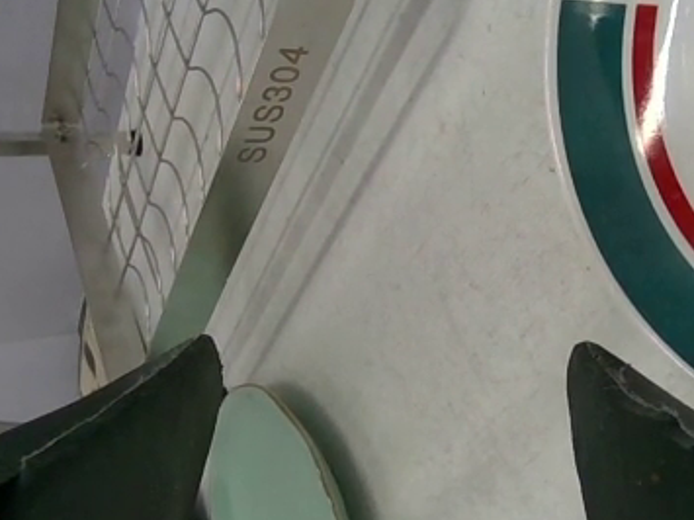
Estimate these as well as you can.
I need to know which is nearer the camera, pixel <683, 94> or pixel <399, 20>. Tell me briefly. Pixel <683, 94>.
Which of these is closer to the viewer: pixel <280, 423> or pixel <313, 67>? Answer in a sentence. It looks like pixel <313, 67> is nearer.
I'd like to know the distance between pixel <313, 67> and pixel <683, 94>. A rough figure will do. Tell me briefly. Somewhere around 146 millimeters.
I need to know: is pixel <374, 120> nearer the camera than pixel <42, 137> is? yep
